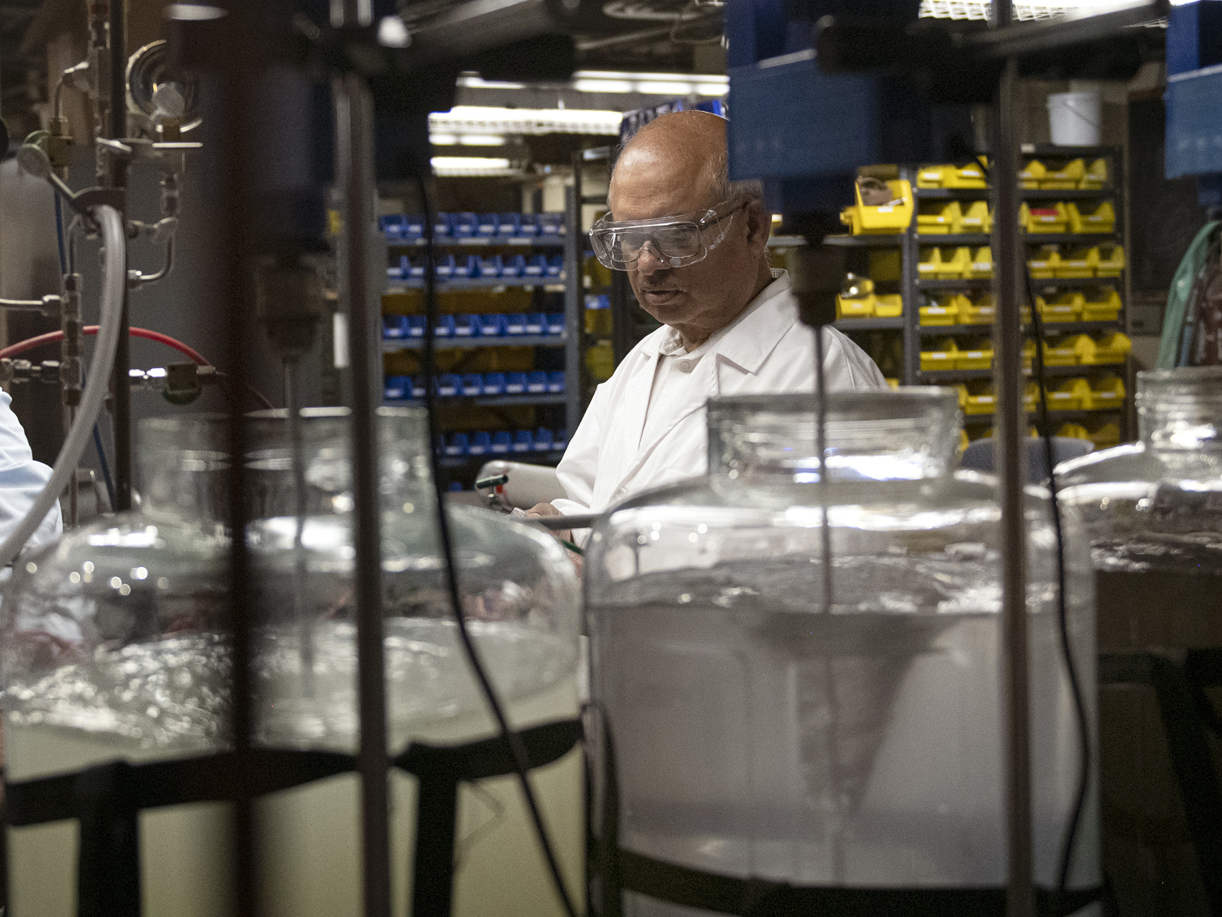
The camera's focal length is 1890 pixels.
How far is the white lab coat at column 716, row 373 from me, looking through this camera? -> ~2.38 meters
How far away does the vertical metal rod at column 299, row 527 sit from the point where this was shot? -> ~1.32 meters
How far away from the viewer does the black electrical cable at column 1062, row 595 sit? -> ~1.32 meters
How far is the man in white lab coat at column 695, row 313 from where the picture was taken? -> ~2.38 meters
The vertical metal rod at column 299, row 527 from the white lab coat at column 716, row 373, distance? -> ~1.13 meters
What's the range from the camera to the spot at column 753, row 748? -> ~1.33 meters
